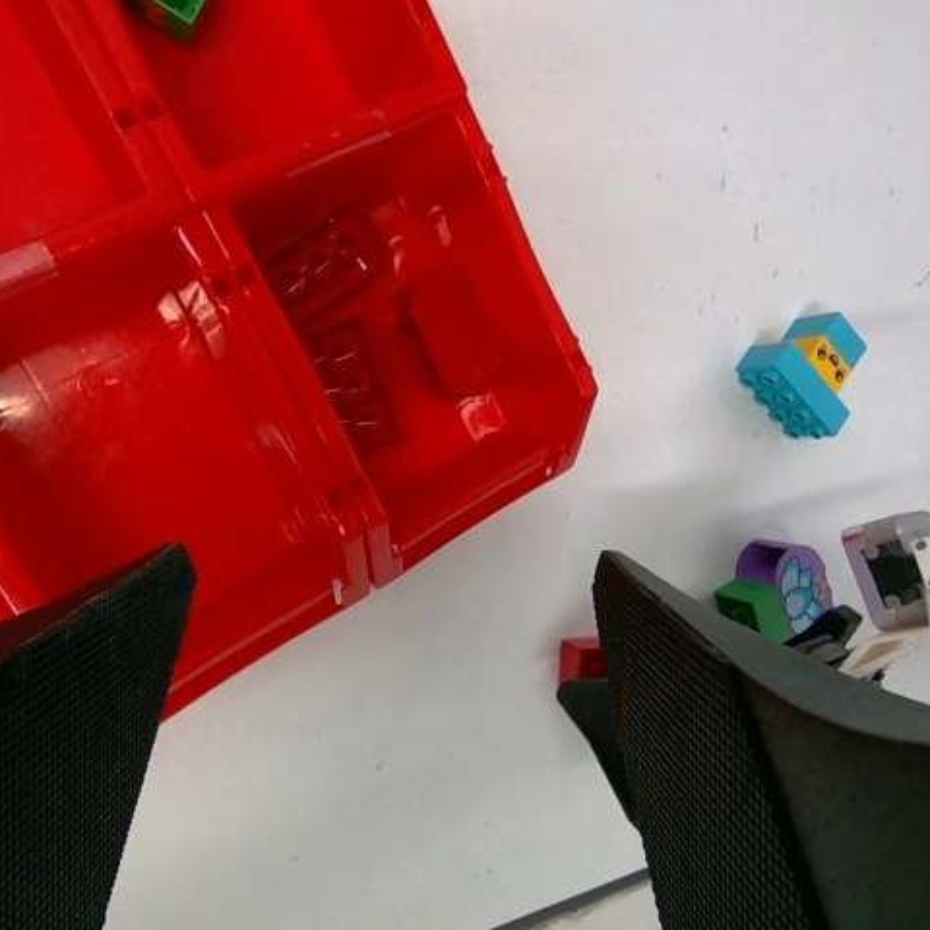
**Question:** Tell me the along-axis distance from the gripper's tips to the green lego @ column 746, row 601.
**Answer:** Moving straight along its axis, the tool tip reaches the level of the green lego @ column 746, row 601 after 0.140 m.

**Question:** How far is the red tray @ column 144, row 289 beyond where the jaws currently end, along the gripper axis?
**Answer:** The remaining forward travel before the fingers are even with the red tray @ column 144, row 289 is 0.179 m.

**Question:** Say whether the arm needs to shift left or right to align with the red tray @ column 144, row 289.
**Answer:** With the gripper as reference, the red tray @ column 144, row 289 sits to the left.

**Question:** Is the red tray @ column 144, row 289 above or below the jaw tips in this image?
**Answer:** In the image, the red tray @ column 144, row 289 is above the jaw tips.

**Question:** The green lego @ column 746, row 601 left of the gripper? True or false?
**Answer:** False.

